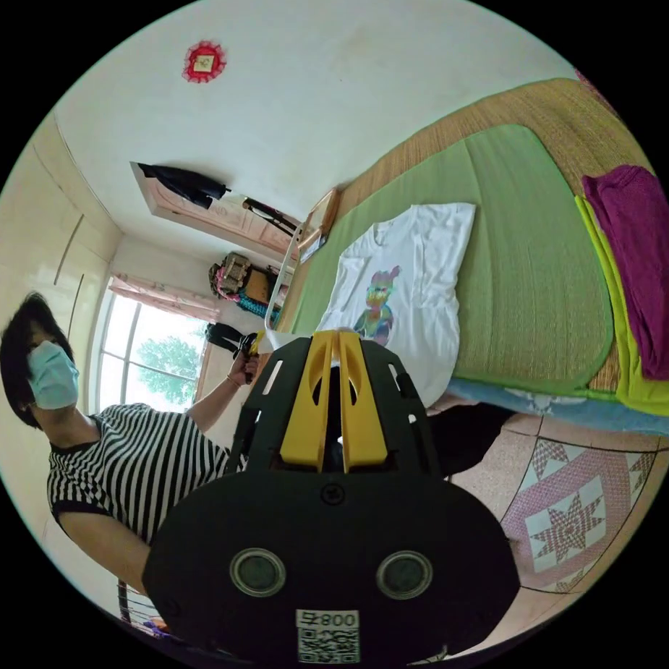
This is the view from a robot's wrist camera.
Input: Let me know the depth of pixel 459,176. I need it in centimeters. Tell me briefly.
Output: The depth of pixel 459,176 is 44.9 cm.
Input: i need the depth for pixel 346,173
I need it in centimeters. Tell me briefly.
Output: Relative to the camera, pixel 346,173 sits at a depth of 109.1 cm.
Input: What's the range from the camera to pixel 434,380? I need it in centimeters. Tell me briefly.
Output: The distance from the camera to pixel 434,380 is 39.2 cm.
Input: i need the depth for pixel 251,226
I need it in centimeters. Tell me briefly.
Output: From where the picture was taken, pixel 251,226 is about 213.0 cm away.
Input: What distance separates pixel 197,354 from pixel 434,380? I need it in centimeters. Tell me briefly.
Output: The distance separating pixel 197,354 and pixel 434,380 is roughly 420.5 cm.
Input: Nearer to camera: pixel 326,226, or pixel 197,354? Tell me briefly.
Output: Between pixel 326,226 and pixel 197,354, the one more in the foreground is pixel 326,226.
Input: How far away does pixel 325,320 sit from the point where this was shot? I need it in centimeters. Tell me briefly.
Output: The depth of pixel 325,320 is 87.7 cm.
